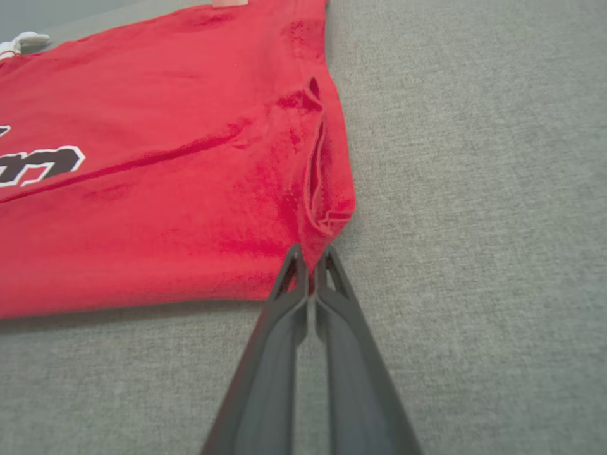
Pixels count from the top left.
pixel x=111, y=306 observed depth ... 122 mm.
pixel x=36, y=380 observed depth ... 117 mm.
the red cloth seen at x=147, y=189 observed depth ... 144 mm.
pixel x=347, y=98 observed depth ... 161 mm.
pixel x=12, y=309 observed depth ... 125 mm.
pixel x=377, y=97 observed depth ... 158 mm.
